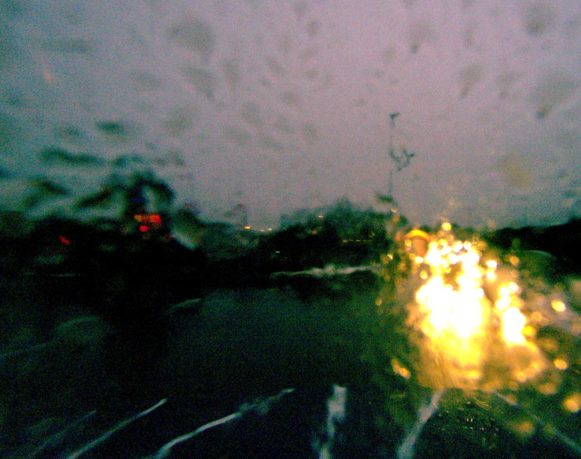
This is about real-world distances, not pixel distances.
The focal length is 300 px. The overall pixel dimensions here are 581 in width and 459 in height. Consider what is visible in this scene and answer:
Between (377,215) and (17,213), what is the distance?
84.0 m

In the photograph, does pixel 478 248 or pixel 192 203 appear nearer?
pixel 478 248

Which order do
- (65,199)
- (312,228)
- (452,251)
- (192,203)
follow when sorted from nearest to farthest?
(452,251)
(65,199)
(312,228)
(192,203)

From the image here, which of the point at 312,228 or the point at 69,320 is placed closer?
the point at 69,320

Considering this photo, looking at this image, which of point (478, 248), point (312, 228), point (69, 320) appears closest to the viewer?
point (69, 320)

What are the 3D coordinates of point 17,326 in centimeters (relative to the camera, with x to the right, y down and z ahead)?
(-568, 210, 743)

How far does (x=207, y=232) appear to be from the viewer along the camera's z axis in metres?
82.9

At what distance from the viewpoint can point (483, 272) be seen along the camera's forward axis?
2125 cm

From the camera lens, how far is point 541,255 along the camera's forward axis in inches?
974

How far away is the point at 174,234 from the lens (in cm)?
1613

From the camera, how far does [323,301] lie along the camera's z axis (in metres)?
8.32

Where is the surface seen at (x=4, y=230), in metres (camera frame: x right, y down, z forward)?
(-61.12, 0.49, 77.58)

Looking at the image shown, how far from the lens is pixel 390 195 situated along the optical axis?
15.7 metres

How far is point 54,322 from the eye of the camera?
7.53 m

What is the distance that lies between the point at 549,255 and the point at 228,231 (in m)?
65.6

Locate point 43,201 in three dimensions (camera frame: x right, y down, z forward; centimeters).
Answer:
(-1567, -174, 2267)

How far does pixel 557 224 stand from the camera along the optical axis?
23573 mm

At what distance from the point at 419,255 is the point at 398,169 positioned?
7.02 m

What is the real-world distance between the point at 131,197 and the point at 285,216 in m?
31.8

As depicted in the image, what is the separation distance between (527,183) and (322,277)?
2665 centimetres

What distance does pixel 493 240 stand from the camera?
115ft

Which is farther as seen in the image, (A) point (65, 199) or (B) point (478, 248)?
(A) point (65, 199)

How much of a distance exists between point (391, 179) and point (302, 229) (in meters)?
15.1
